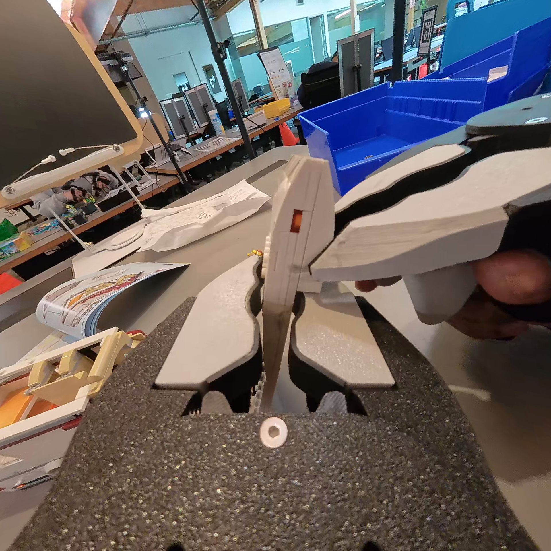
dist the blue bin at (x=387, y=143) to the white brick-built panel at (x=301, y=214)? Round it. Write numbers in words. Fifty-seven centimetres.
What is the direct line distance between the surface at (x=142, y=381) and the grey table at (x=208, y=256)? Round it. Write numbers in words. Thirty-two centimetres.
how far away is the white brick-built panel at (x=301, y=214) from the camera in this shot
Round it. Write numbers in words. Eight centimetres.
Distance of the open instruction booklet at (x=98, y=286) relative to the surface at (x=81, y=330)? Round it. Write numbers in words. Seven centimetres.
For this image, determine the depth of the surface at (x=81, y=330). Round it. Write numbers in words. Twenty-five centimetres.
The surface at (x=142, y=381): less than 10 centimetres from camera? Yes.
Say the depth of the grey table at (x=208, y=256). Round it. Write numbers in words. Thirty-seven centimetres.
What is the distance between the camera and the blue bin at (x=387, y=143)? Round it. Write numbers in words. Fifty-two centimetres.
